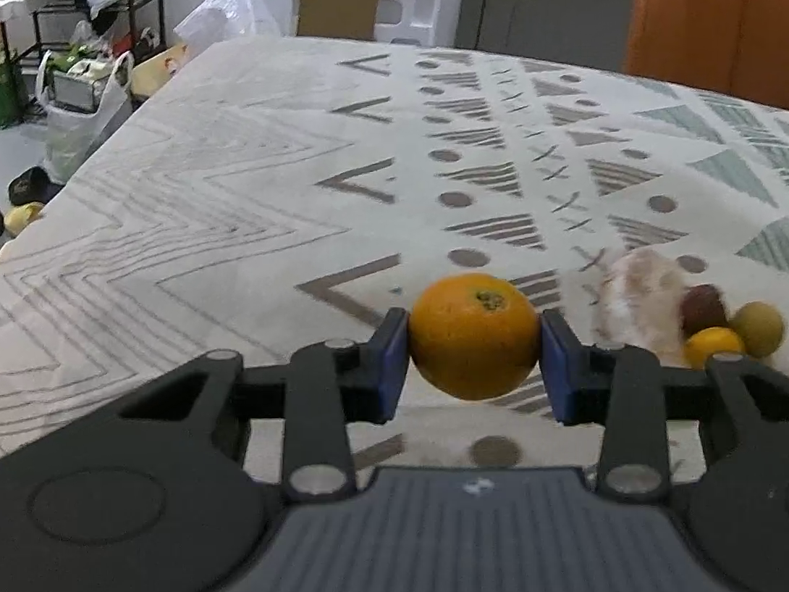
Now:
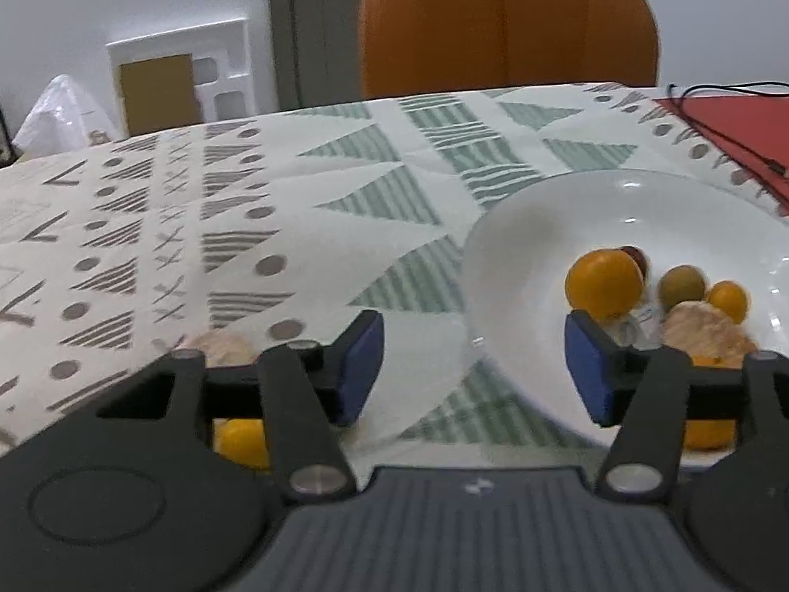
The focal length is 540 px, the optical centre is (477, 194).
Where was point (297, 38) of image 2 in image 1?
[487, 4]
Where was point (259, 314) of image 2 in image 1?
[664, 245]
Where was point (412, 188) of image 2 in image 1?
[747, 171]
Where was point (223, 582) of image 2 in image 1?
on the gripper
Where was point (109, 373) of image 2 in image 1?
[533, 271]
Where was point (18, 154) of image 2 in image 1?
[170, 43]
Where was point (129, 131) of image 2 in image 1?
hidden
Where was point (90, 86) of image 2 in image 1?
out of view
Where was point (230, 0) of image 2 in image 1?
out of view
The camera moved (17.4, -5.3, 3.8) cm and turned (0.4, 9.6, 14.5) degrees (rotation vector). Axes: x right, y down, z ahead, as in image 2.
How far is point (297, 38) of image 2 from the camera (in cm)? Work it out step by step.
In image 1: (487, 4)
Lens distortion: too large to triangulate
Depth ~ 157.0 cm
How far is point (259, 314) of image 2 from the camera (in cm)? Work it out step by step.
In image 1: (664, 245)
Lens distortion: too large to triangulate
Depth ~ 26.3 cm
